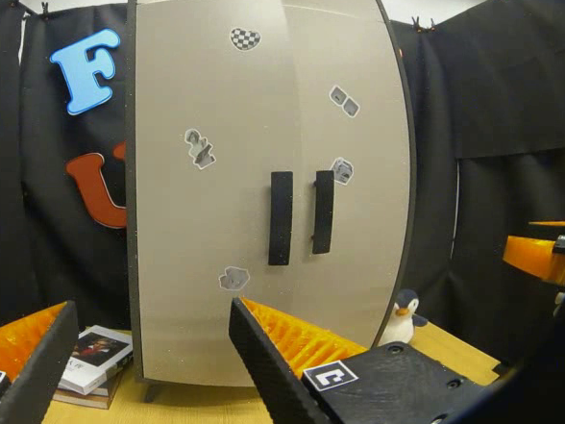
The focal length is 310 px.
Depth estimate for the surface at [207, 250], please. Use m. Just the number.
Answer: 0.460
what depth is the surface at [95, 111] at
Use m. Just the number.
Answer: 0.821
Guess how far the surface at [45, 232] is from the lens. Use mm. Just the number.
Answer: 840
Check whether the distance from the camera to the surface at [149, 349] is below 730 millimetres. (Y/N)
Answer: Y
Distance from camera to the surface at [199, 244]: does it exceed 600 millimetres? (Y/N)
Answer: N
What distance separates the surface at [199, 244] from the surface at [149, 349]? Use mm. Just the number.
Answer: 252
